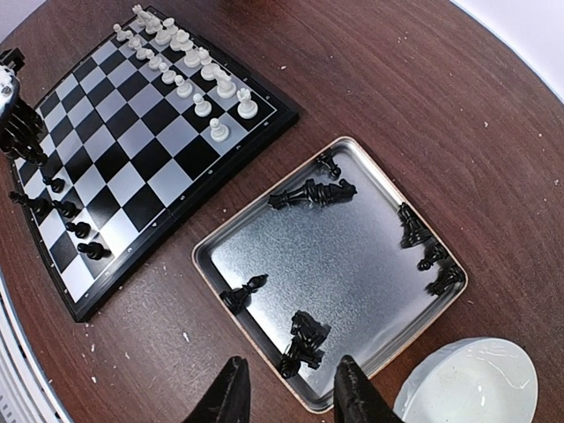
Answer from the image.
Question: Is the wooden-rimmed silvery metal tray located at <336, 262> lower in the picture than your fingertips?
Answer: no

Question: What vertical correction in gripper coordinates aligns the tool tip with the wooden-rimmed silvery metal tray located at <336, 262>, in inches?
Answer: down by 1.8 in

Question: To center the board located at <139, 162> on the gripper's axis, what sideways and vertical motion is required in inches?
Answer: left by 5.4 in and up by 1.0 in

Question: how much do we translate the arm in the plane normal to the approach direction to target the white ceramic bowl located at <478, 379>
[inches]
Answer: right by 6.0 in and down by 4.4 in

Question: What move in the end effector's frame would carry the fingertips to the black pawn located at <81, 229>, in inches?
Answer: left by 7.4 in, down by 0.9 in and forward by 5.5 in

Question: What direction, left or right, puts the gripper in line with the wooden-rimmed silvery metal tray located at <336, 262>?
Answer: right

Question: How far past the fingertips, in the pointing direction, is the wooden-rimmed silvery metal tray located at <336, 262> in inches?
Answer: ~5.4 in

